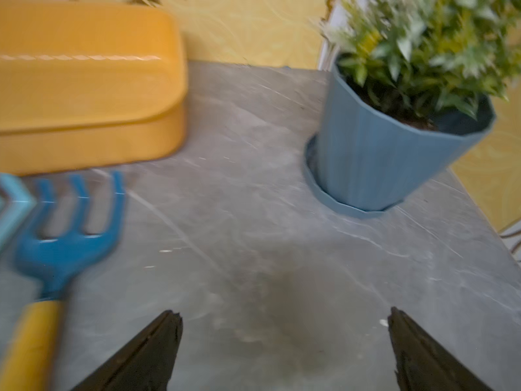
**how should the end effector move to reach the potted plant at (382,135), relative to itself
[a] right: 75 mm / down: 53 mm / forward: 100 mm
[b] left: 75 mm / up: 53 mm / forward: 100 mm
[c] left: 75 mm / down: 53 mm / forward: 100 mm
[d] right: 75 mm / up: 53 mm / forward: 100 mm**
d

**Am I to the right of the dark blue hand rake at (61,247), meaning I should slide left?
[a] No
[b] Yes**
b

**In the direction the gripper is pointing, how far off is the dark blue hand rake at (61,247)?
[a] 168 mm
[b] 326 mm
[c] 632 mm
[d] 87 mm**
d

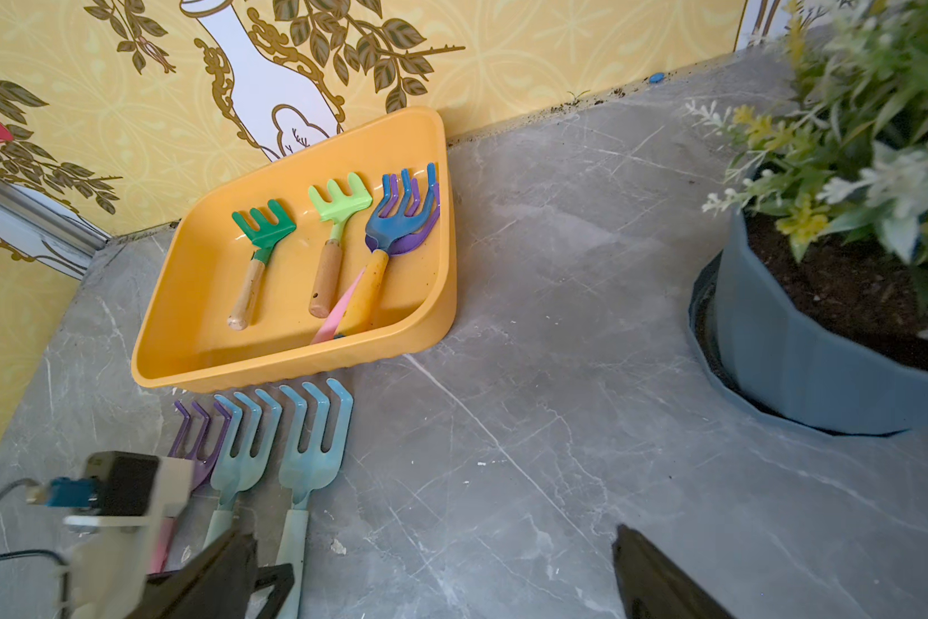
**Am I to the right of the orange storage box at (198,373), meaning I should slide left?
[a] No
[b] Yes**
b

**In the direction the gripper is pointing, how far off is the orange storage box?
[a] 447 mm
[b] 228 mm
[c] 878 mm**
b

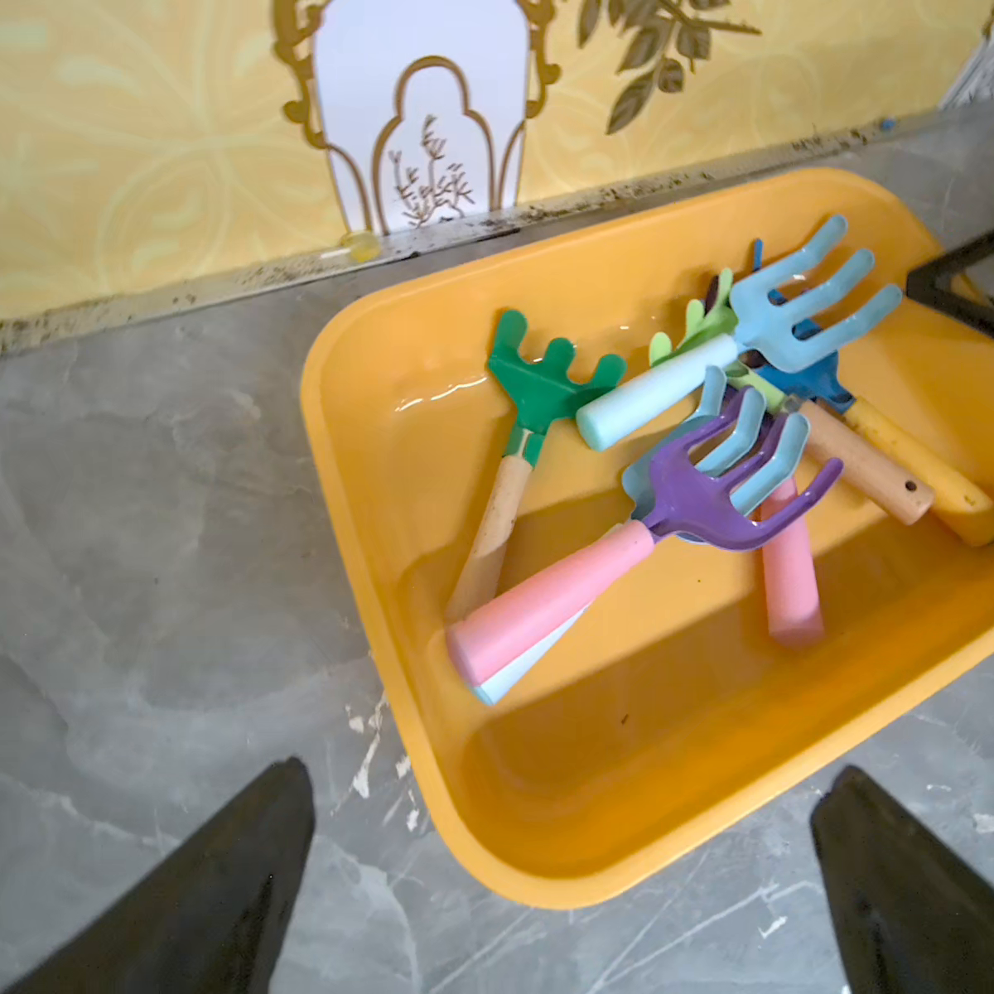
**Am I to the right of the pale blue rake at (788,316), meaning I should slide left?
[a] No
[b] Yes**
a

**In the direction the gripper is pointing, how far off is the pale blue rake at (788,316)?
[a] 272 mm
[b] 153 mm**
a

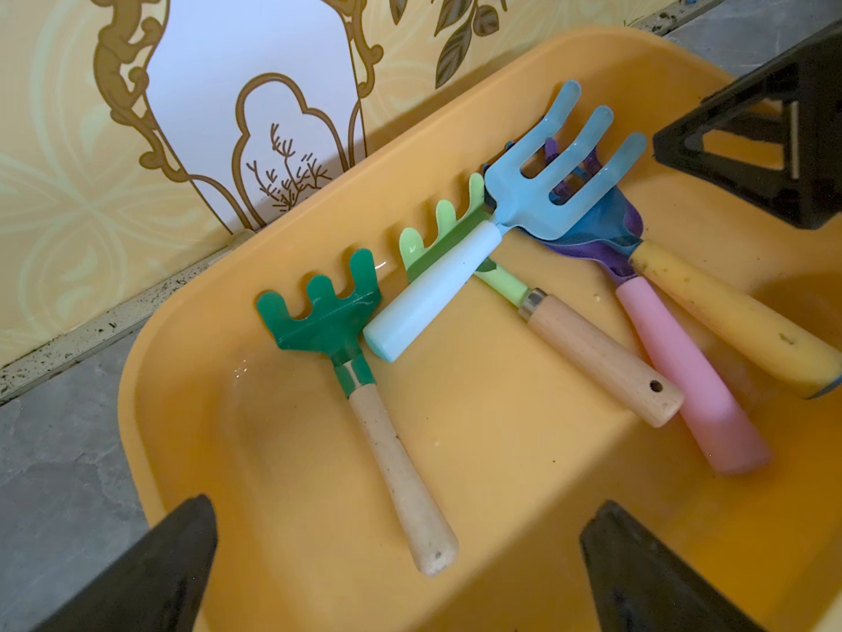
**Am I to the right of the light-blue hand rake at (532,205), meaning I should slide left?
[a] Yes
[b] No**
b

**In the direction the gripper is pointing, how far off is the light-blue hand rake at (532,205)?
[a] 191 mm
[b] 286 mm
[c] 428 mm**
a

